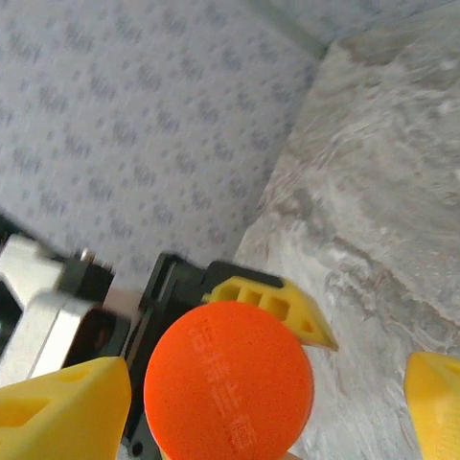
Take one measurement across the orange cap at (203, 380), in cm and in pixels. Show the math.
Actual size ≈ 4.8 cm
Edge pixels: (145, 380), (311, 380)
Size in the image = 311 - 145 = 166 px
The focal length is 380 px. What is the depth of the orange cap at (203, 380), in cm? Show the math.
Depth = focal length * actual size / size in the image = 380 * 4.8 / 166 = 11.0 cm
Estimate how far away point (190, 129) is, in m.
0.77
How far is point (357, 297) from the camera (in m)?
0.48
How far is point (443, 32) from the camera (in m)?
0.52
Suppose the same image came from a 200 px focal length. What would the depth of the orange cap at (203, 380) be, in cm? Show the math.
Depth = focal length * actual size / size in the image = 200 * 4.8 / 166 = 5.8 cm
